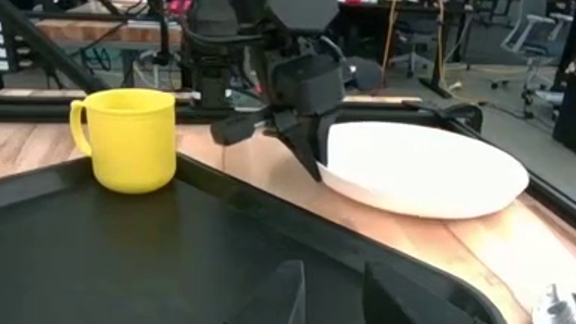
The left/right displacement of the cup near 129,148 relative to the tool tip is 0.18 metres to the left.
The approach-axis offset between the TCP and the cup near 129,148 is 0.37 metres.
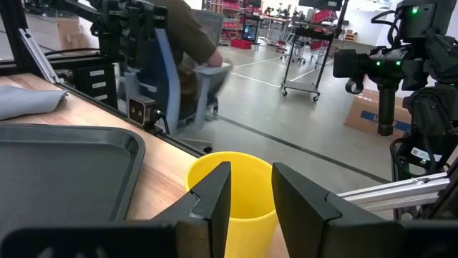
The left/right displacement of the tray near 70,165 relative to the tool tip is 0.22 metres to the left.
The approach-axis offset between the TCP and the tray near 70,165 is 0.17 metres.
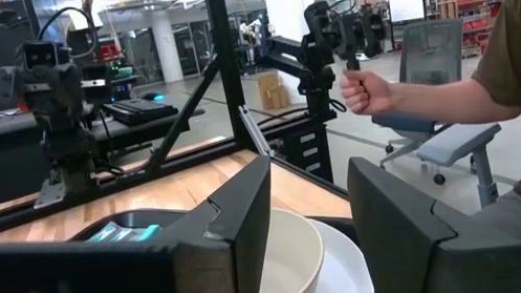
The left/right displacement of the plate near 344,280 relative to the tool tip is 0.06 metres to the right.
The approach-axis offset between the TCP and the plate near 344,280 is 0.17 metres.
